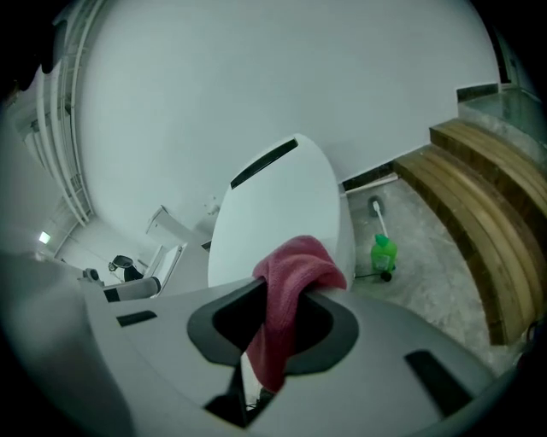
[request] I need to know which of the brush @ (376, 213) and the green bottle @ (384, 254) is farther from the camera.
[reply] The brush
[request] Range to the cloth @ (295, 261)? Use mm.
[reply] 77mm
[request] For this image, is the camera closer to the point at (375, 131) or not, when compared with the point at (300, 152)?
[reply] No
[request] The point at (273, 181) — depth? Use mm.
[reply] 338mm
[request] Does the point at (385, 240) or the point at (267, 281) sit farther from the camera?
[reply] The point at (385, 240)
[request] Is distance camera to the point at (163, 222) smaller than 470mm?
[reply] No
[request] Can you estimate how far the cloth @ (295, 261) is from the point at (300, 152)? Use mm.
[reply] 338mm
